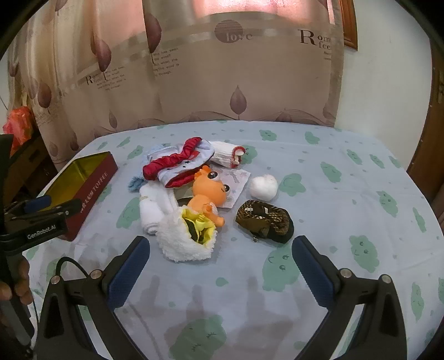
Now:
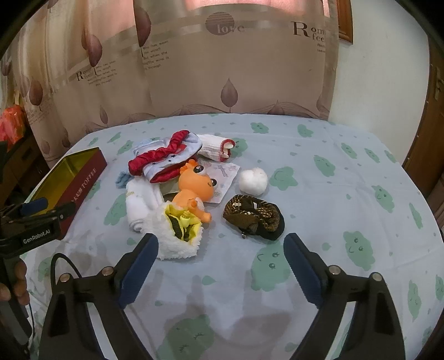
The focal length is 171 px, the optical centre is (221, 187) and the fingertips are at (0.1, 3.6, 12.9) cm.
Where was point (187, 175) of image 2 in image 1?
[201, 180]
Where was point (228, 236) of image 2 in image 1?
[240, 239]
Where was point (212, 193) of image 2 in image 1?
[224, 199]
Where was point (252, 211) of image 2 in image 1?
[263, 216]
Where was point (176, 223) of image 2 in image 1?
[192, 226]
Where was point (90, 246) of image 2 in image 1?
[102, 248]
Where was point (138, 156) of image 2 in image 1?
[152, 161]
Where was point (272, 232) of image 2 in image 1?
[283, 236]
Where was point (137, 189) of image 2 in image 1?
[151, 193]
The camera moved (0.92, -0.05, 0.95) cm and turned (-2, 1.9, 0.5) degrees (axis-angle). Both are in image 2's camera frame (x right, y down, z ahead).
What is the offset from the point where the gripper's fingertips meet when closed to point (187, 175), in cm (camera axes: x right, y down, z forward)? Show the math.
Same point in image 1: (201, 180)
Lens distortion: small
With the camera's turn undone = (201, 180) rotated by (2, -1.9, -0.5) degrees = (195, 174)
Disparity in x = 195 − 187 = 8 px, too small to triangulate
Depth by eye ≈ 21.1 cm
Right of the camera = (x − centre x) × depth / focal length = (187 − 221) × 21.1 / 171 = -4.2 cm
Down from the camera = (y − centre y) × depth / focal length = (175 − 187) × 21.1 / 171 = -1.5 cm
Offset = (right, down, depth) − fingertips = (-4.2, -1.5, 21.1) − (0.1, 3.6, 12.9) = (-4.3, -5.1, 8.2) cm
If I closed now, would that point be between the fingertips? no
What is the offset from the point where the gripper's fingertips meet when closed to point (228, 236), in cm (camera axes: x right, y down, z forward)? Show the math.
Same point in image 1: (240, 239)
Lens distortion: small
With the camera's turn undone = (240, 239) rotated by (2, -1.9, -0.5) degrees = (235, 232)
Disparity in x = 235 − 228 = 7 px, too small to triangulate
Depth by eye ≈ 20.5 cm
Right of the camera = (x − centre x) × depth / focal length = (228 − 221) × 20.5 / 171 = 0.8 cm
Down from the camera = (y − centre y) × depth / focal length = (236 − 187) × 20.5 / 171 = 5.9 cm
Offset = (right, down, depth) − fingertips = (0.8, 5.9, 20.5) − (0.1, 3.6, 12.9) = (0.7, 2.3, 7.6) cm
If I closed now, would that point be between the fingertips? no
